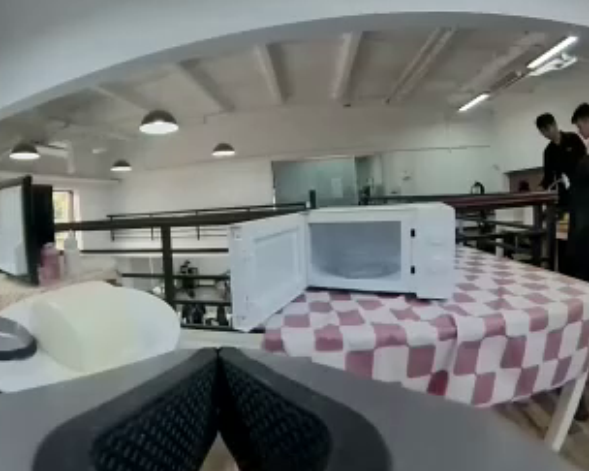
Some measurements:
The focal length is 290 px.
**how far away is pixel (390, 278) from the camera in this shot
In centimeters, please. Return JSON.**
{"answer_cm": 91.7}

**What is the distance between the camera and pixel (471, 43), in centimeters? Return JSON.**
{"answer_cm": 394.7}

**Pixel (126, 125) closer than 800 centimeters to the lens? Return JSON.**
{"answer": true}

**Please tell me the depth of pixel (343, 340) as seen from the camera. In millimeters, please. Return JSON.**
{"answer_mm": 652}

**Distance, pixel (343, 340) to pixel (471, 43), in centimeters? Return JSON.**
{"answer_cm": 536.4}

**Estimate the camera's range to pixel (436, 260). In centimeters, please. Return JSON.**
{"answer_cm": 79.5}

